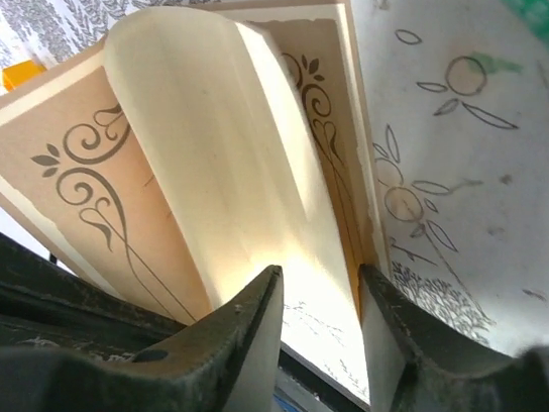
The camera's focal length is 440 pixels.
(1) So how far away from us is the point at 257,172 in this picture? Tell me briefly.
Solution: About 13.4 cm.
(2) So how far away from us is the point at 423,346 in this picture? Tell me briefly.
Solution: About 7.5 cm.
(3) So how far away from us is the point at 46,17 in this picture? Tell me briefly.
Solution: About 25.1 cm.
